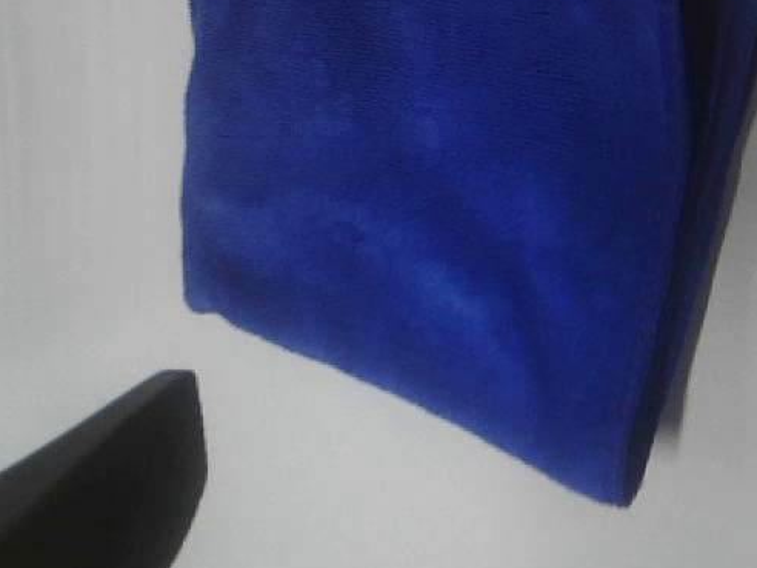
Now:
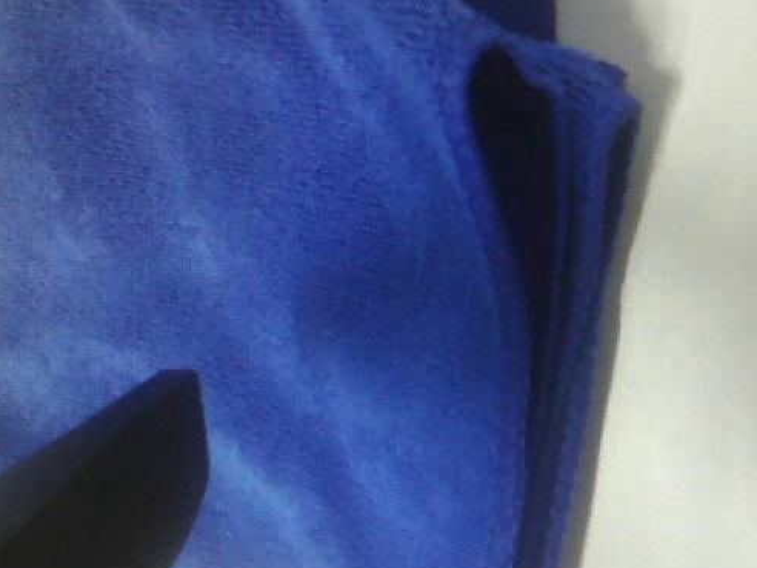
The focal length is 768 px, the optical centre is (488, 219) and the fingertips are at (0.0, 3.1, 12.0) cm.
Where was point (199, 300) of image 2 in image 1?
[420, 164]
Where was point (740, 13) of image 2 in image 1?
out of view
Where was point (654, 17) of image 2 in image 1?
out of view
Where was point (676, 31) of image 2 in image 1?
out of view
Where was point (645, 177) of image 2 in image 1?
out of view
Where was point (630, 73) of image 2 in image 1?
out of view
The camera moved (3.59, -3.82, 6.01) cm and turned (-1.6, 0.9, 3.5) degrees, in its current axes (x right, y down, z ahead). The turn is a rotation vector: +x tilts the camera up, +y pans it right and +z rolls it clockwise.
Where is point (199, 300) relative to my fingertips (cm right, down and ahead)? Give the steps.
Match in image 1: (420, 164)
Lens distortion: small
Without the rotation = (420, 164) rotated by (1.6, -0.9, -3.5) degrees = (404, 147)
Parallax in x = 404 - 199 = 205 px
Pixels from centre = 404 - 488 = -84 px
Depth = (focal length · move right - pixels from centre · move ahead) / parallax = (768 · 3.59 - (-84) · 6.01) / 205 = (2757.12 - (-504.84)) / 205 = 3261.96 / 205 = 15.9 cm
Right of the camera = (x - centre x) · depth / focal length = (199 - 488) · 15.9 / 768 = -6.0 cm
Down from the camera = (y - centre y) · depth / focal length = (300 - 219) · 15.9 / 768 = 1.7 cm
Offset = (right, down, depth) - fingertips = (-6.0, 1.7, 15.9) - (0.0, 3.1, 12.0) = (-6.0, -1.4, 3.9) cm
Would the fingertips close on that exact spot? no
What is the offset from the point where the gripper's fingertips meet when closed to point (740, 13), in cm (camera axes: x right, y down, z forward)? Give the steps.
Match in image 1: out of view, so can't triangulate
Depth ≈ 11.3 cm
Right of the camera = (x - centre x) · depth / focal length = (740 - 488) · 11.3 / 768 = 3.7 cm
Down from the camera = (y - centre y) · depth / focal length = (13 - 219) · 11.3 / 768 = -3.0 cm
Offset = (right, down, depth) - fingertips = (3.7, -3.0, 11.3) - (0.0, 3.1, 12.0) = (3.7, -6.1, -0.7) cm
Would the fingertips close on that exact spot? no
